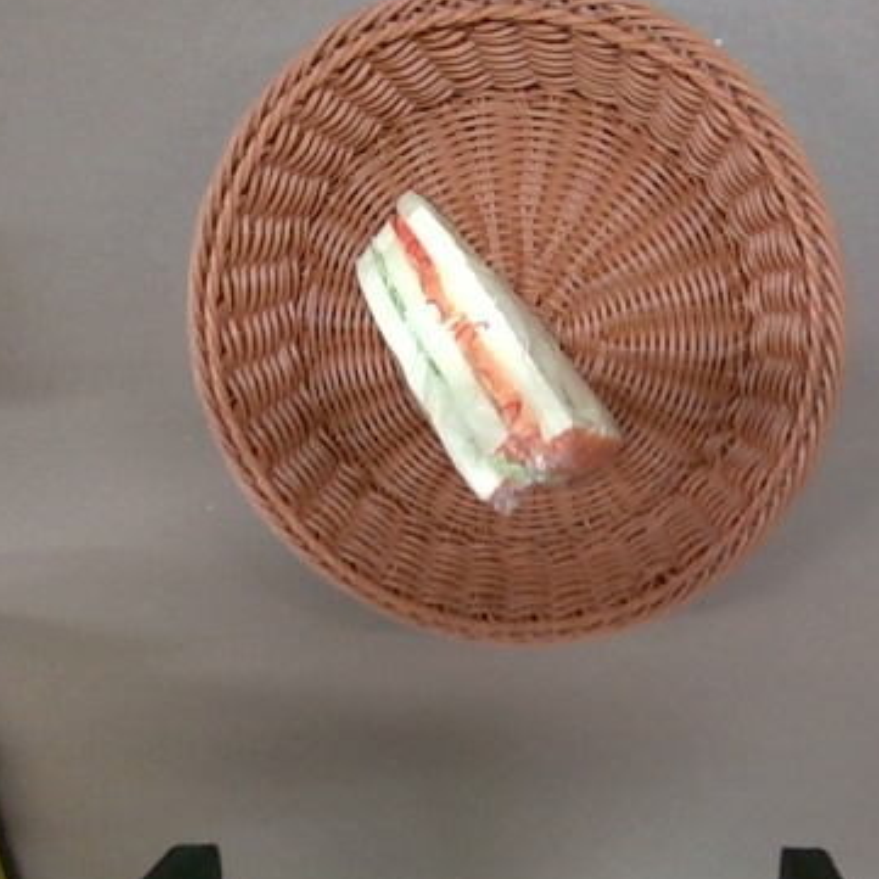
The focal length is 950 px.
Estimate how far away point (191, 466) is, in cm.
50.1
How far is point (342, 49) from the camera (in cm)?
38.0
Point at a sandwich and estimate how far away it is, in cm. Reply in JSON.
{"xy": [480, 354], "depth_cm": 38.1}
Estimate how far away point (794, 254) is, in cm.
41.5
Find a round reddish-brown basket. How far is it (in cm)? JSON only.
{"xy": [743, 449], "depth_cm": 46.5}
